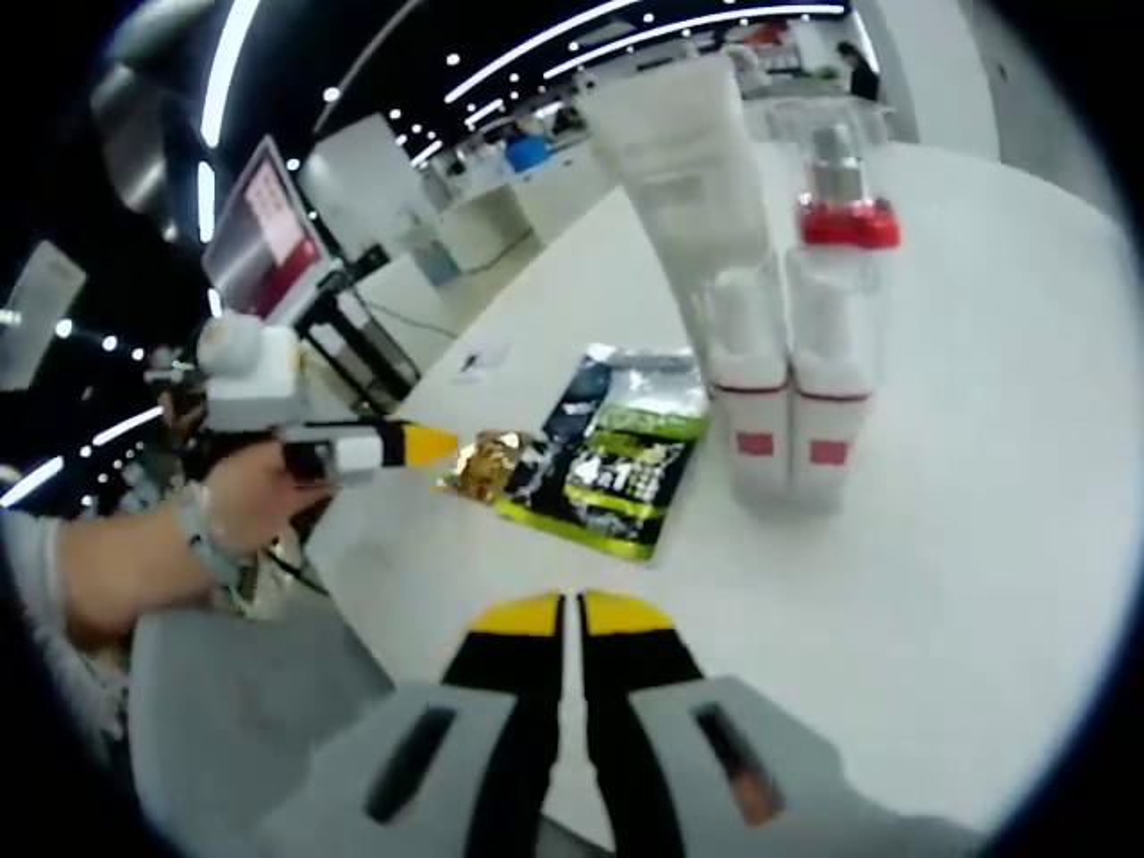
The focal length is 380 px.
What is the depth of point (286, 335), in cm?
18.1
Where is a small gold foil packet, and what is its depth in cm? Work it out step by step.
Position in the image: (487, 463)
Endpoints: (465, 495), (501, 431)
Apparent size = √((501 − 465)² + (495 − 431)²) = 73 px
Actual size ≈ 5.9 cm
Depth = focal length × actual size / apparent size = 380 × 5.9 / 73 = 30.7 cm
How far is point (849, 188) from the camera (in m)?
0.07
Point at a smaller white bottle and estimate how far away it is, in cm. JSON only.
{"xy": [744, 295], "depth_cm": 10.0}
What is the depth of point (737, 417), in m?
0.13
